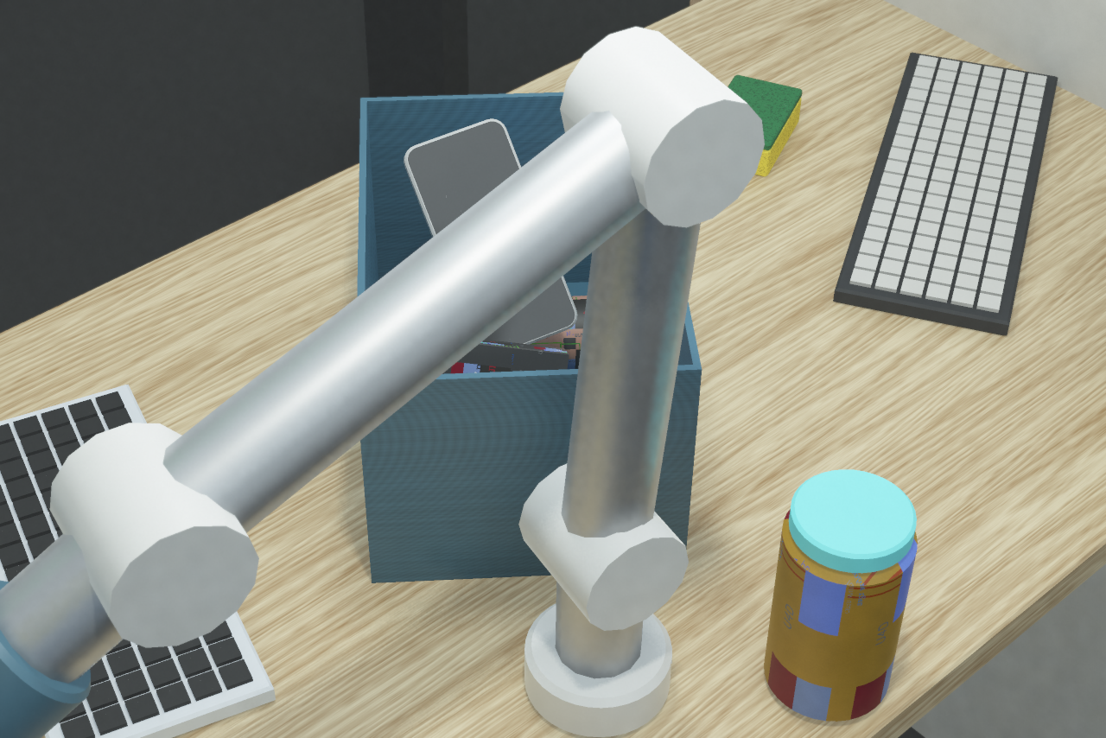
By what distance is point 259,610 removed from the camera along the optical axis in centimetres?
113.9

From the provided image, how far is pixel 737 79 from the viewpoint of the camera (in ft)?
5.086

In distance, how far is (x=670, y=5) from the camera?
3501mm

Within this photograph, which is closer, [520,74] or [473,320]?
[473,320]

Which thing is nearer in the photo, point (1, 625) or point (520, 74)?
point (1, 625)

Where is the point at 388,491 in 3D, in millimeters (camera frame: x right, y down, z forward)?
(-100, 74, 1105)

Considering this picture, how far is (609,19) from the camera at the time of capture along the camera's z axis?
345.9 centimetres

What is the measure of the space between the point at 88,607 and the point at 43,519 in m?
0.428

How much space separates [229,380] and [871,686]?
1.682 ft

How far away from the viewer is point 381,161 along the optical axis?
1.302 meters

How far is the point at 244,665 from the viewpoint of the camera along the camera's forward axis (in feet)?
3.556

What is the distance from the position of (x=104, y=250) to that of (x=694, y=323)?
69.08 inches

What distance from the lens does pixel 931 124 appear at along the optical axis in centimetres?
153.0

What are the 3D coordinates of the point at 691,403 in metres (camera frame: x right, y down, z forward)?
(0.082, 0.020, 1.075)

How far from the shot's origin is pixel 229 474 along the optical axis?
76.9cm

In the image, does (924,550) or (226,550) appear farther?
(924,550)

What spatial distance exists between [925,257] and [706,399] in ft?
0.749
